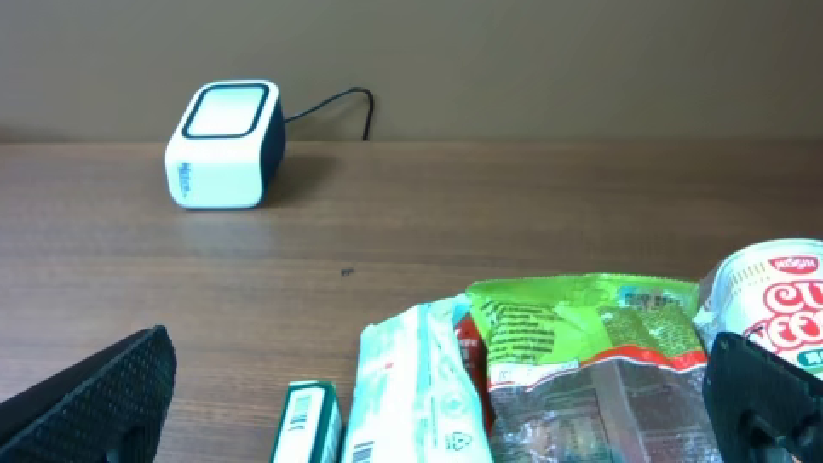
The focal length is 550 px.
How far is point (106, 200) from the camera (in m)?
0.539
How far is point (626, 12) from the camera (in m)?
0.566
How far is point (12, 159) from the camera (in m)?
0.634
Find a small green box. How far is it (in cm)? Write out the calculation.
Location: (310, 426)
Edge pixels: (280, 422), (341, 422)
Size in the image = 341 - 280 = 61 px
True size ~ 2.9 cm
Depth = focal length * true size / size in the image = 550 * 2.9 / 61 = 26.1 cm
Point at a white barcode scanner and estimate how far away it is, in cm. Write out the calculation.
Location: (227, 145)
Edge pixels: (169, 144), (283, 144)
Size in the image = 283 - 169 = 114 px
True size ~ 10.2 cm
Depth = focal length * true size / size in the image = 550 * 10.2 / 114 = 49.2 cm
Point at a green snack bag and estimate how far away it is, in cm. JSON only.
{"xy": [593, 346], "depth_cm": 29.2}
